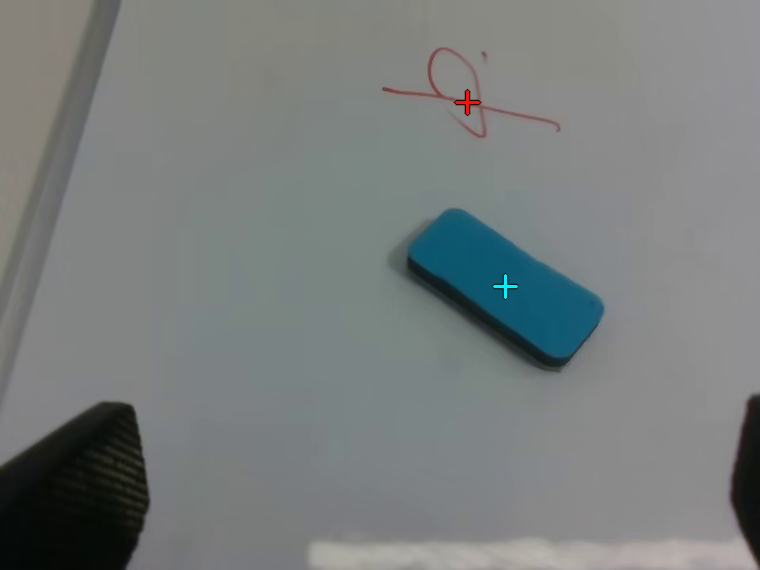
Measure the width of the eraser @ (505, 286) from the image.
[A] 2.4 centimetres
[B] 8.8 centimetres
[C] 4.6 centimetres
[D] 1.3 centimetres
C
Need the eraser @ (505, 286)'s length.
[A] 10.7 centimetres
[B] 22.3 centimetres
A
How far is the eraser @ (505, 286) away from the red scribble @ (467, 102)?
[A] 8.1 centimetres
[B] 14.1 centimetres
B
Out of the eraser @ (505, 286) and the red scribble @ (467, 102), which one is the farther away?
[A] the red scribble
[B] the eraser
A
